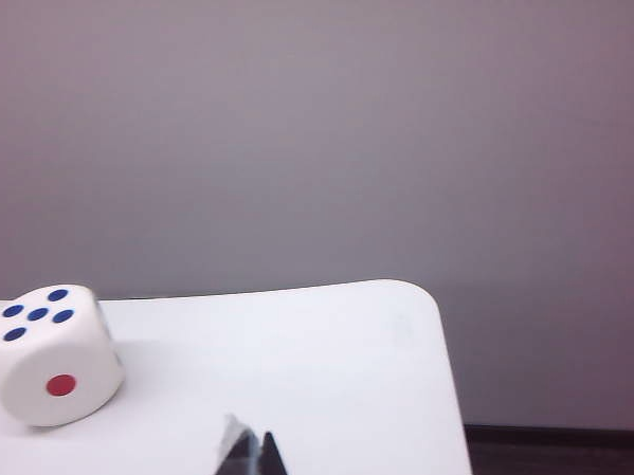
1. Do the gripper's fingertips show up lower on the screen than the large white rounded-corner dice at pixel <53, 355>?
Yes.
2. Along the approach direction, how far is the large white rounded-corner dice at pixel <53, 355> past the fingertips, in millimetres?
Only counting the approach direction, the large white rounded-corner dice at pixel <53, 355> is forward of the fingertip plane by 193mm.
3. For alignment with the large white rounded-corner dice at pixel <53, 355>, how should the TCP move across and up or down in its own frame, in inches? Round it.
Aligning the claw with the large white rounded-corner dice at pixel <53, 355> in the tool frame takes 7in left and 6in down.
